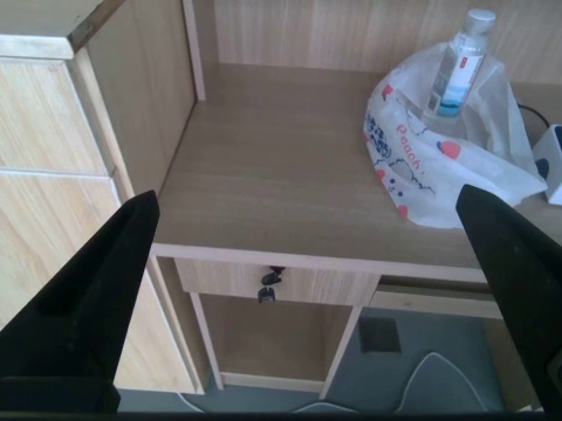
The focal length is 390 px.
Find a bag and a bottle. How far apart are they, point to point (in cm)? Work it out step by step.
Bag: at (427, 163), depth ≈ 48.0 cm
Bottle: at (466, 48), depth ≈ 52.3 cm
Gap in the image plane ≈ 17.8 cm
Depth gap = 52.3 - 48.0 = 4.3 cm
Total distance = sqrt(gap in the image plane^2 + depth gap^2) = sqrt(17.8^2 + 4.3^2) = 18.3 cm
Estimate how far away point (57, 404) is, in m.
0.065
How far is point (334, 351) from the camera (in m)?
0.797
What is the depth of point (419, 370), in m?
1.076
